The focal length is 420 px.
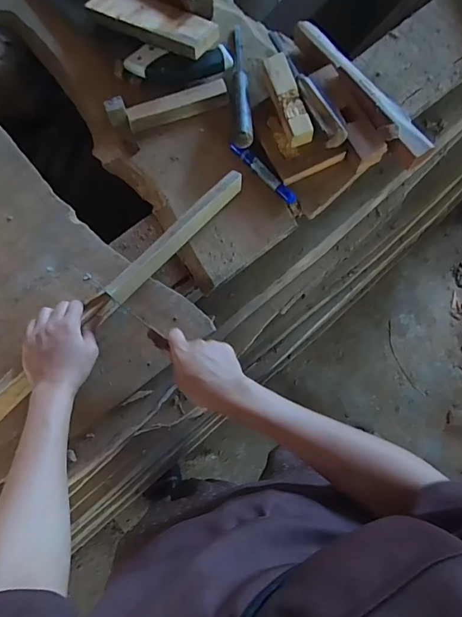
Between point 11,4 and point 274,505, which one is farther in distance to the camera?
point 11,4

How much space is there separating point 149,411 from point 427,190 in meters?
0.810

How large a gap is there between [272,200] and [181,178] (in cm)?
14.7

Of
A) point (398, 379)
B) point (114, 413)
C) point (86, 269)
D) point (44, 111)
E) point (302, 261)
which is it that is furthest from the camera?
point (398, 379)

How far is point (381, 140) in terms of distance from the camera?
2.026ft

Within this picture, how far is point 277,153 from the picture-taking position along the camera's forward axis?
25.39 inches

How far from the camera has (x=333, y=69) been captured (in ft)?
2.148

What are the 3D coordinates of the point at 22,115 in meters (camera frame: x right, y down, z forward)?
(-0.406, -0.374, 0.836)

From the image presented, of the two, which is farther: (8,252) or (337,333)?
(337,333)

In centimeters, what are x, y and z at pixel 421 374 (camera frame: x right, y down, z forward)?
(66.5, 23.1, 143.2)

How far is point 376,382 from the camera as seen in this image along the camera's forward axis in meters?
1.412

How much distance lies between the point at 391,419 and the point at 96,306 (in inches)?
45.28

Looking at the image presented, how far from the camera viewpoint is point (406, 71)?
717 millimetres

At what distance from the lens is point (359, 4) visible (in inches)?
36.22

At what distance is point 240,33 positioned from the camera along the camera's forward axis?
0.727 m

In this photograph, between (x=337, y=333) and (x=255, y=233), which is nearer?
(x=255, y=233)

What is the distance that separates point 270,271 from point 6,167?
456 millimetres

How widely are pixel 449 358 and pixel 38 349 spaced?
4.527 ft

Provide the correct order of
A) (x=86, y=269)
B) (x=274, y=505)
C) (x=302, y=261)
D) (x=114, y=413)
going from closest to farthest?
(x=274, y=505), (x=86, y=269), (x=114, y=413), (x=302, y=261)

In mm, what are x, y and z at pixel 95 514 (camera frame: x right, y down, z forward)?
(-301, 459, 904)

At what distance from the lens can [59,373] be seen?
19.40 inches

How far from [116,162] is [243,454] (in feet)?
3.243

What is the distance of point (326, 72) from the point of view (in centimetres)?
65.8
